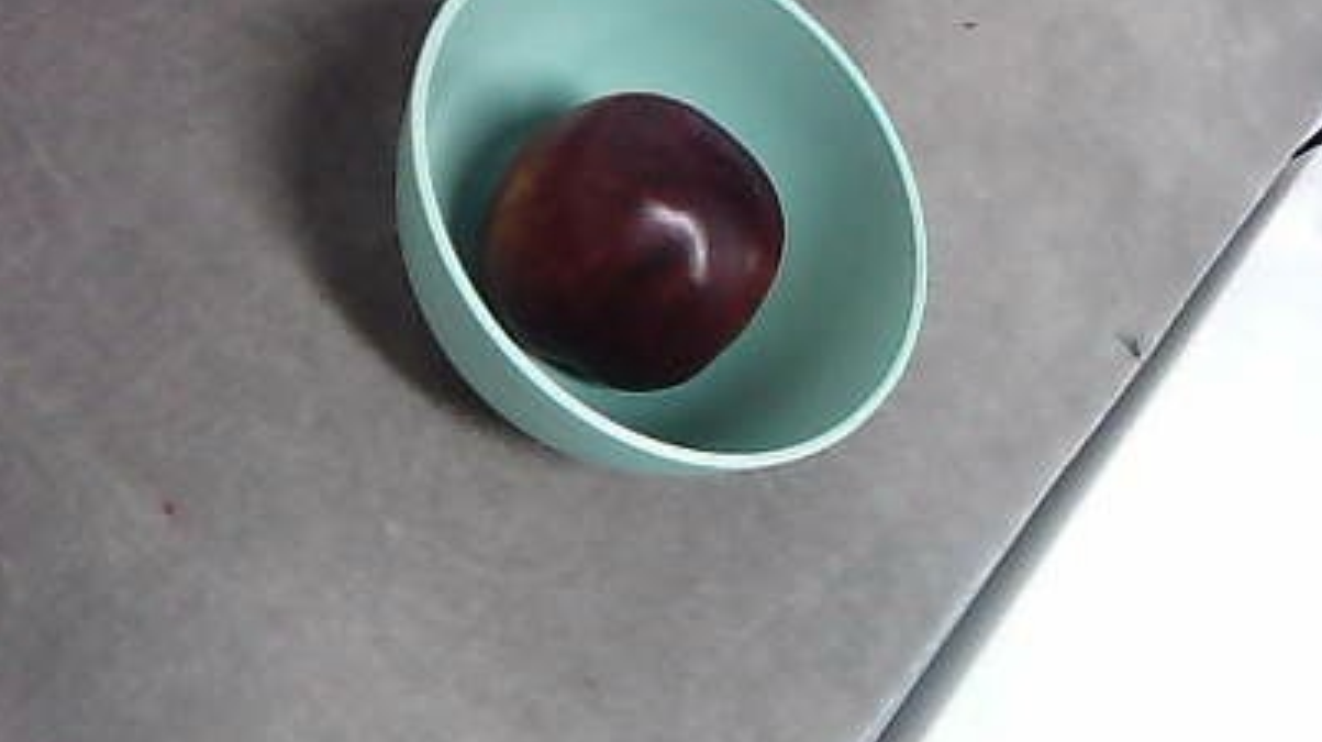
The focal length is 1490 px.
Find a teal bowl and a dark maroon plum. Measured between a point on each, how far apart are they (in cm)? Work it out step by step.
Teal bowl: at (585, 11), depth ≈ 33.2 cm
Dark maroon plum: at (637, 232), depth ≈ 30.2 cm
Difference across the image ≈ 5.5 cm
Depth difference = 33.2 − 30.2 = 3.0 cm
Distance = √(difference across the image² + depth difference²) = √(5.5² + 3.0²) = 6.3 cm
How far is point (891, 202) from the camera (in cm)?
34.2
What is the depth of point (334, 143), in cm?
33.4
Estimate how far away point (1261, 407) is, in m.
0.461
